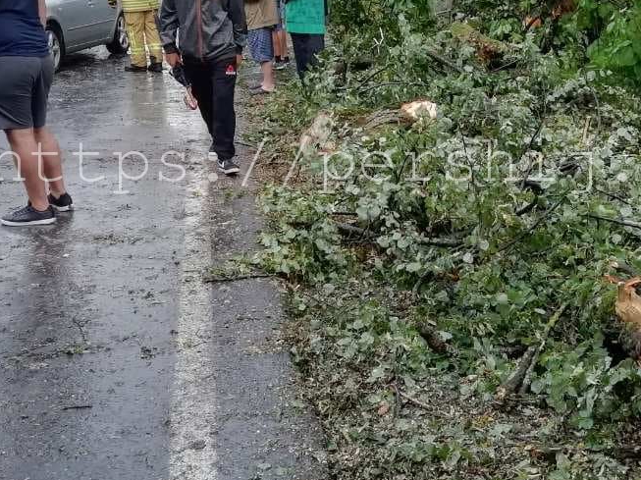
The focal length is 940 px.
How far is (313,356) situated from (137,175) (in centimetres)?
388

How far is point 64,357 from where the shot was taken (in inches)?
179

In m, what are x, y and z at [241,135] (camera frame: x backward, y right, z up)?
(-9.13, -0.75, 1.01)

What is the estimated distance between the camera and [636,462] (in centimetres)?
340

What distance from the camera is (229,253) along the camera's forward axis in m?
5.81

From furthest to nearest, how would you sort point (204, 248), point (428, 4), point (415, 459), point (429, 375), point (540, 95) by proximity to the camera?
1. point (428, 4)
2. point (540, 95)
3. point (204, 248)
4. point (429, 375)
5. point (415, 459)

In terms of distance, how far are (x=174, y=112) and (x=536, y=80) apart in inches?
190

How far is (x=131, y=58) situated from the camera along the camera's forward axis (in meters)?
14.0

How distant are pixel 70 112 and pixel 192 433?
779cm

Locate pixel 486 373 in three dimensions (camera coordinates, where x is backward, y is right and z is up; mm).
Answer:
(-4017, 713, -573)

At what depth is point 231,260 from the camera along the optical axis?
18.6 ft

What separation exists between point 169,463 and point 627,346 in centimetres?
179

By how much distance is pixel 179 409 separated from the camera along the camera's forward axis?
4034 millimetres

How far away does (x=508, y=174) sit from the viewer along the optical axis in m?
5.20

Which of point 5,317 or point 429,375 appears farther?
point 5,317

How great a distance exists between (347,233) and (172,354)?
65.4 inches

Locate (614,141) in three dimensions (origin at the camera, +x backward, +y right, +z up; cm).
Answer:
(-585, 189, 63)

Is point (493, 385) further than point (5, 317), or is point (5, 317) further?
point (5, 317)

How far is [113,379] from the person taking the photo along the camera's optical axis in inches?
171

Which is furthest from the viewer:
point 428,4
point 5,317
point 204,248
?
point 428,4

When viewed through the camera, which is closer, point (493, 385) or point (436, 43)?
point (493, 385)

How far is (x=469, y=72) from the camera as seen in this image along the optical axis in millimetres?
7673

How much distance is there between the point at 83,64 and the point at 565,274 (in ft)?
41.1
